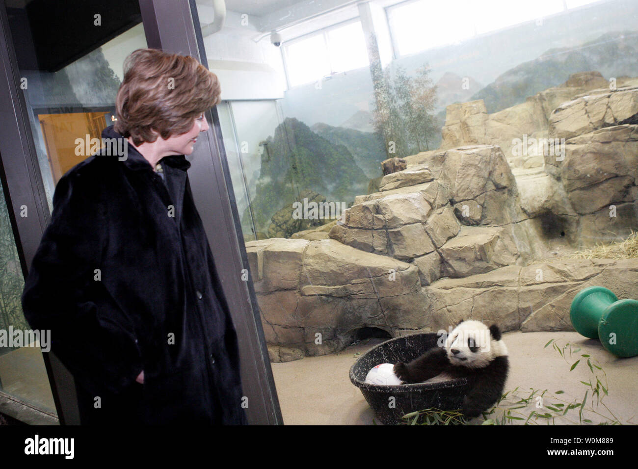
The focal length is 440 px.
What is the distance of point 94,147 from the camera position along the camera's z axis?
2580 mm

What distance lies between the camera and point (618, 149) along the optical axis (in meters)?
1.67

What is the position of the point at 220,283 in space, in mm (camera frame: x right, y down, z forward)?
(-349, 172, 1565)

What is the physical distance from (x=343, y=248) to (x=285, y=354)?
57cm

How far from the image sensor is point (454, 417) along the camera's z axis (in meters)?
1.76

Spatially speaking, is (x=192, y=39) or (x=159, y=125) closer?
(x=159, y=125)

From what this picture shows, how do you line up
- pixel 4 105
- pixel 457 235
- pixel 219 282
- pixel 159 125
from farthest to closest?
pixel 4 105
pixel 457 235
pixel 219 282
pixel 159 125

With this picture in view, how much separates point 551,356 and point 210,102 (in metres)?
1.54

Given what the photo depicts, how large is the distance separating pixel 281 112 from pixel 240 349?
1041 mm

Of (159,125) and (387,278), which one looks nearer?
(159,125)

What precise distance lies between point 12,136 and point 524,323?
2.98 metres

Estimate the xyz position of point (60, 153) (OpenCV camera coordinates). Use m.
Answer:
(-1.62, -0.51, 2.79)

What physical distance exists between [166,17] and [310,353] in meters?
1.53

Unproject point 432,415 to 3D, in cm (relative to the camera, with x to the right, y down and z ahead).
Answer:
(45, 72, 178)

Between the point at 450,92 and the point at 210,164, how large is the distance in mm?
994

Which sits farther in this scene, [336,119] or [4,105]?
[4,105]

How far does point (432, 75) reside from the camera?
1752 mm

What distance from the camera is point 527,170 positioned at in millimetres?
1728

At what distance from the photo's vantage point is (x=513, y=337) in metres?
1.78

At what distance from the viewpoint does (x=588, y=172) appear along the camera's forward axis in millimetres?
1698

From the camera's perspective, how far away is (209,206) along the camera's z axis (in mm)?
1802

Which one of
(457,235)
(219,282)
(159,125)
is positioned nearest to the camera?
(159,125)

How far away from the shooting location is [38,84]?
9.28 ft
